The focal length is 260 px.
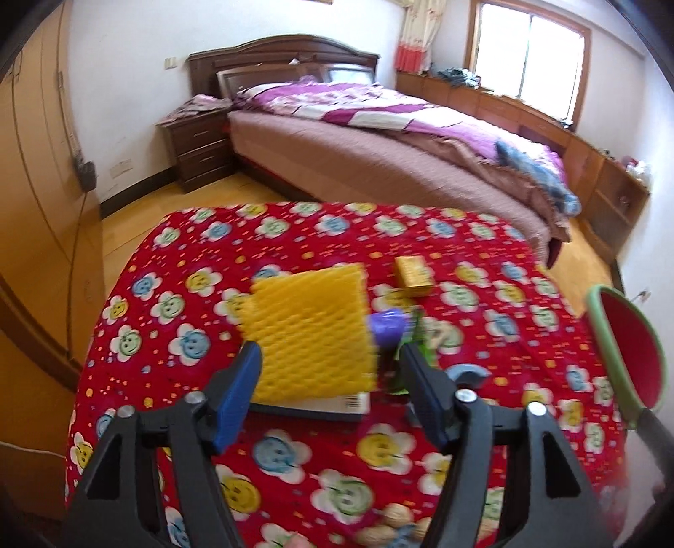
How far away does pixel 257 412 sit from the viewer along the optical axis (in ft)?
0.530

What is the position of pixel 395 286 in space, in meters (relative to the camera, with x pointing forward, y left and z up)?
(0.252, -0.060, -0.008)

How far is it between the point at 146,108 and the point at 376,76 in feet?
8.423

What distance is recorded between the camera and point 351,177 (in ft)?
3.093

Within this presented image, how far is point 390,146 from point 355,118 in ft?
1.034

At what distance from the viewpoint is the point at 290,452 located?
144mm

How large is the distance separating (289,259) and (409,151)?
0.814 meters

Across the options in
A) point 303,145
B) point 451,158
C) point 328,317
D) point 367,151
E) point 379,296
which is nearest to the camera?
point 328,317

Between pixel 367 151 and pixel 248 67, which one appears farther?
pixel 248 67

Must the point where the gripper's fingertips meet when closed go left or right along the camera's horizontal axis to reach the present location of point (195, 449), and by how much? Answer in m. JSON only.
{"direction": "left", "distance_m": 0.037}

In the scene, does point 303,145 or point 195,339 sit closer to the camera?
point 195,339

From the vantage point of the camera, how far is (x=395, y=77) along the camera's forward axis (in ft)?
8.548

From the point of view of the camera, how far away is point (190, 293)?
9.17 inches

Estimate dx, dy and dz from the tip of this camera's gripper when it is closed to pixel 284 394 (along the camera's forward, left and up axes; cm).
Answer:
(0.9, 2.9, -3.4)

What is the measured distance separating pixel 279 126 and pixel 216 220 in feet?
3.549

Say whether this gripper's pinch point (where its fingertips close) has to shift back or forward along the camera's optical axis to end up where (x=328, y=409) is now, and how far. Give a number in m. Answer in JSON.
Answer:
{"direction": "forward", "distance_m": 0.019}

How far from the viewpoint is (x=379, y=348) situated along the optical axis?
198mm

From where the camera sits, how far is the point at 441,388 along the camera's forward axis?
0.259ft

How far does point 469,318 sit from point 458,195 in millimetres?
597

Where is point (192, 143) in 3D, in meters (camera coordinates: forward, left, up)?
(1.336, 0.926, 0.883)

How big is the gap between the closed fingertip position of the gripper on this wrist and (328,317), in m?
0.028

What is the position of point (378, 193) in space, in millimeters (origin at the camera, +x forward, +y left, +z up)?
(886, -156, 304)

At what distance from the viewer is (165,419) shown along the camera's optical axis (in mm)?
62

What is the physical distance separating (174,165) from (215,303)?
70.64 inches

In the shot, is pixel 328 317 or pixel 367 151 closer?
pixel 328 317

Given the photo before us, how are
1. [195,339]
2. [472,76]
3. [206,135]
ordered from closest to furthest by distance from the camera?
1. [195,339]
2. [206,135]
3. [472,76]

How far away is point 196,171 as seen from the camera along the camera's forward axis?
1.471 meters
